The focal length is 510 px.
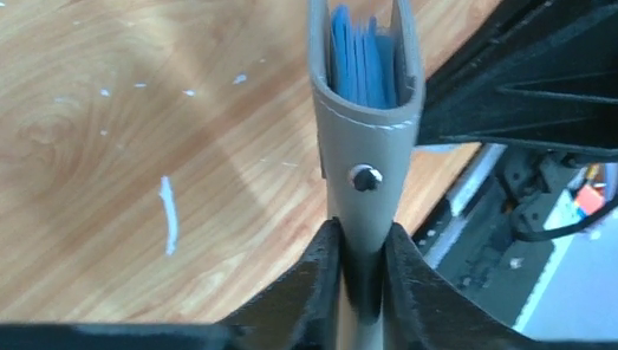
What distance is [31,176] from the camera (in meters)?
0.20

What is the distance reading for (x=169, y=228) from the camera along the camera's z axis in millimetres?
229

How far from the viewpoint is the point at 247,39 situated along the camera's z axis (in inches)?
9.87

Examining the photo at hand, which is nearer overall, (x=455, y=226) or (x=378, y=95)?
(x=378, y=95)

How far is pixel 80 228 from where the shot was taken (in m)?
0.21

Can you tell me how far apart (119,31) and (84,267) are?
0.10 m

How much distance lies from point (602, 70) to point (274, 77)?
0.498ft

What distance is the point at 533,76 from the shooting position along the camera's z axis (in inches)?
6.39

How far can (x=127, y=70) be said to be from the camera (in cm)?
22.0

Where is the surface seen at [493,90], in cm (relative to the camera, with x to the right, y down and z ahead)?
(6.2, -2.9, 16.6)

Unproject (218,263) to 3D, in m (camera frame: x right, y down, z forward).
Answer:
(-0.041, 0.040, 0.242)

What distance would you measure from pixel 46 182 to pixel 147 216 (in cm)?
4.0

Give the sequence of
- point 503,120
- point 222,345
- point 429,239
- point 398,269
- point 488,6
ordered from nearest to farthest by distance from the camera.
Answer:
point 222,345
point 398,269
point 503,120
point 429,239
point 488,6

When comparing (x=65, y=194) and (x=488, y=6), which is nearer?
(x=65, y=194)

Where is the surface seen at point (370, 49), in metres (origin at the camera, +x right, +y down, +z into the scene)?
(0.014, -0.028, 0.112)

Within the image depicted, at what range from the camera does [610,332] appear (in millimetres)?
464

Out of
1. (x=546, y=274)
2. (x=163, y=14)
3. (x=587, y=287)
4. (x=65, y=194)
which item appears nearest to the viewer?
(x=65, y=194)

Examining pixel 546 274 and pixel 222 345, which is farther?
pixel 546 274

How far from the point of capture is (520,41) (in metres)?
0.15

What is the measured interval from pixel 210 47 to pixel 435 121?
0.382 ft

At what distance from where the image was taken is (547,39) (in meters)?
0.15

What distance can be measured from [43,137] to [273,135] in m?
0.10

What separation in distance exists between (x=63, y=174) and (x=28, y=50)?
0.05 metres
